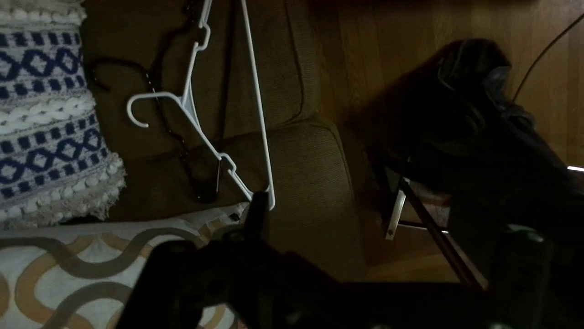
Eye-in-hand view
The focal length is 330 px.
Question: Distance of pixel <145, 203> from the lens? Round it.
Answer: Somewhere near 25 inches.

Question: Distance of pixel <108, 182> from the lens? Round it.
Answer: Somewhere near 24 inches.

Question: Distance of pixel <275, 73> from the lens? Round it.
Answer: Somewhere near 22 inches.

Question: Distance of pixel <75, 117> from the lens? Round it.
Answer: Somewhere near 21 inches.

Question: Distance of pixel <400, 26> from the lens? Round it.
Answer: Somewhere near 37 inches.

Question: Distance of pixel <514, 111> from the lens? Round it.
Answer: Somewhere near 27 inches.

